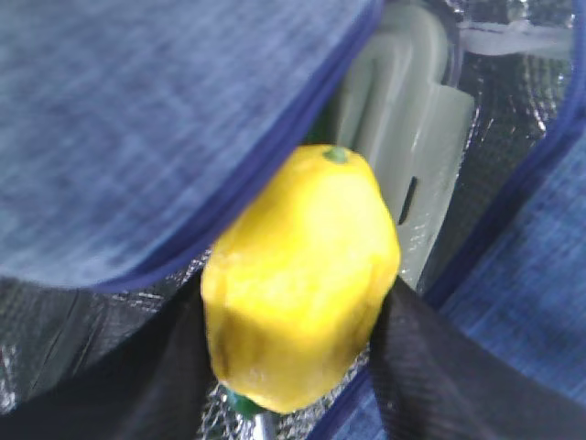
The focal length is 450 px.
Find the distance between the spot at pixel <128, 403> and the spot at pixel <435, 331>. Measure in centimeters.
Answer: 5.5 cm
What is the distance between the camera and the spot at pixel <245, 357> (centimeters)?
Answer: Looks like 9.9 cm.
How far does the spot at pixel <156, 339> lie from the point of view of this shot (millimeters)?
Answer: Roughly 83 mm from the viewpoint.
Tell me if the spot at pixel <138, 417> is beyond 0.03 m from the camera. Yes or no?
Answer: yes
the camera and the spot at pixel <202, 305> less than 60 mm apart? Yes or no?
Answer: no
